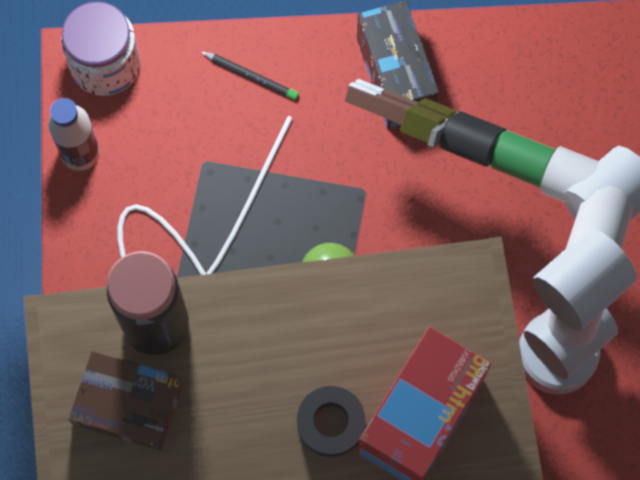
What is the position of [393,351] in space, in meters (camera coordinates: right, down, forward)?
(0.068, 0.103, 1.482)

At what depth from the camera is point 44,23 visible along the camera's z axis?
9.684 ft

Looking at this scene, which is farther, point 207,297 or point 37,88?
point 37,88

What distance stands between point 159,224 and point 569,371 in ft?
1.707

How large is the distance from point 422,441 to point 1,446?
4.871 feet

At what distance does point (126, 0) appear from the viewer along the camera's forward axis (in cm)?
296.5

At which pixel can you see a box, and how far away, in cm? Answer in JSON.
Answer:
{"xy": [423, 407], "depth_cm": 139.4}

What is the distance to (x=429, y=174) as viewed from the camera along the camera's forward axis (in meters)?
1.924

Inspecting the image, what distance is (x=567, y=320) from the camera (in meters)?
1.595

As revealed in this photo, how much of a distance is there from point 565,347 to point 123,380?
1.687 feet

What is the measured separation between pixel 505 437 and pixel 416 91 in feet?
1.810

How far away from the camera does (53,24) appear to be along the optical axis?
295.1cm

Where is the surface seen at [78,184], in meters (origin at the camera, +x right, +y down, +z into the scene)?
(-0.290, -0.067, 1.921)

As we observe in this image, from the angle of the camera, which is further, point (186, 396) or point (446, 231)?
point (446, 231)

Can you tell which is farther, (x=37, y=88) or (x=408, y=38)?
(x=37, y=88)

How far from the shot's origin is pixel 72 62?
6.181 feet

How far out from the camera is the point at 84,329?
4.881 ft

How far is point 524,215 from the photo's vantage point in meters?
1.909
